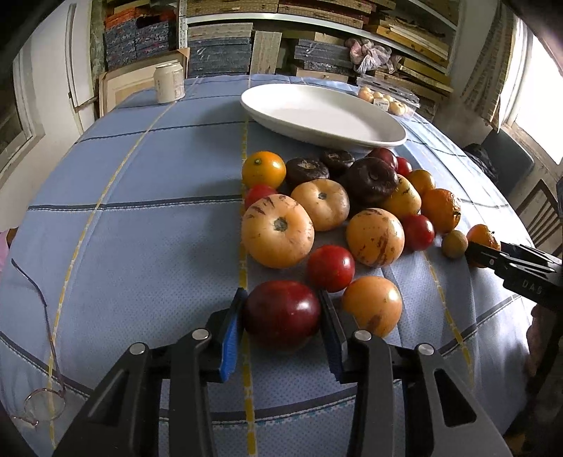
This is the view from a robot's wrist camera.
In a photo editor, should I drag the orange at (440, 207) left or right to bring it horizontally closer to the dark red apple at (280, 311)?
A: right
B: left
B
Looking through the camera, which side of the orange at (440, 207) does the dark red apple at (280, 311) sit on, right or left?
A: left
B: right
A
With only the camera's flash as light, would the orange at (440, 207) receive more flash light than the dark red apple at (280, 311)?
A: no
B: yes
A
